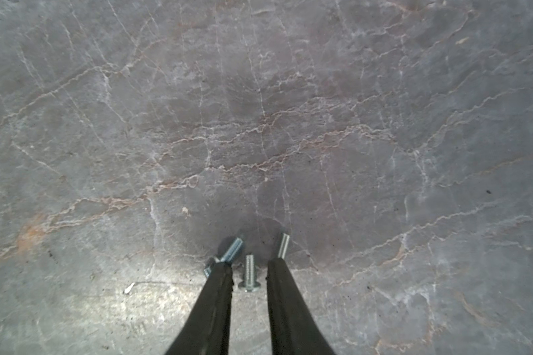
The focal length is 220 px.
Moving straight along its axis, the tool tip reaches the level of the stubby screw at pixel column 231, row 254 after 0.021 m.
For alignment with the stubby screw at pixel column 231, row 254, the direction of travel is left.
